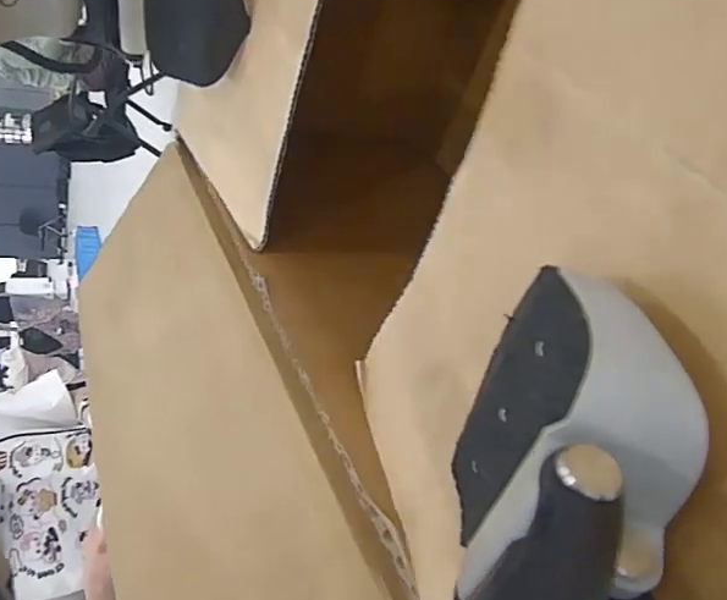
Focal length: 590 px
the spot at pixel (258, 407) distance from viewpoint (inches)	7.9
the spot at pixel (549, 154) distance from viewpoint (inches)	4.8
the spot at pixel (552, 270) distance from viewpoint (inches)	4.0
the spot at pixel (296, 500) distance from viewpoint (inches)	7.0
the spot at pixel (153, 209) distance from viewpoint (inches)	11.7
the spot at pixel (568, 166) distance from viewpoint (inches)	4.7
